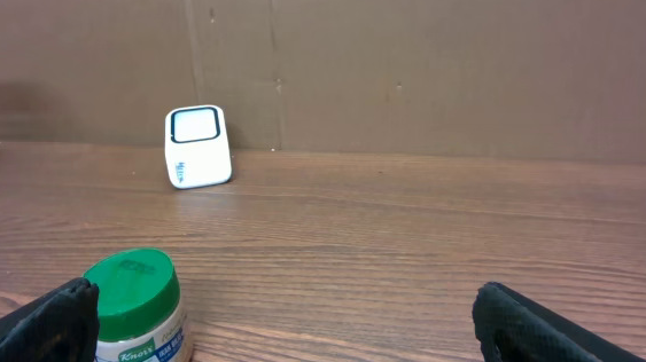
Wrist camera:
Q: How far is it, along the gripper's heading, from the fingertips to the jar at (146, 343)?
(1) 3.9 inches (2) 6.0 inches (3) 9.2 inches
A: 1
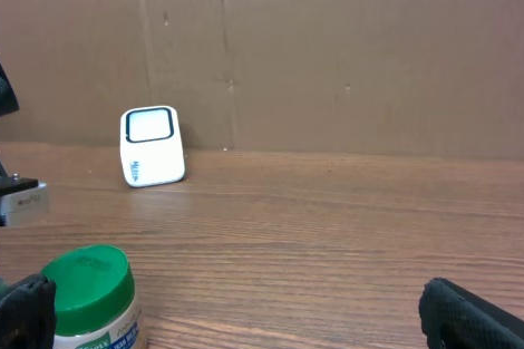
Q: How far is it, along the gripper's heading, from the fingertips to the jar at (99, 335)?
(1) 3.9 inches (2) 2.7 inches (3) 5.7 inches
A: 1
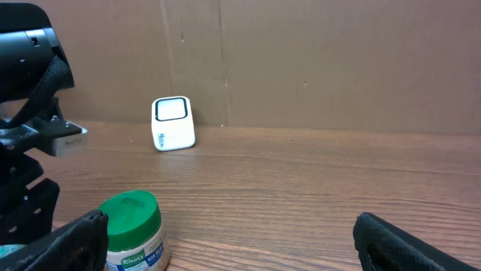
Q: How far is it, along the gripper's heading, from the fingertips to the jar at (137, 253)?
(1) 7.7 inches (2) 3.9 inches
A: 2
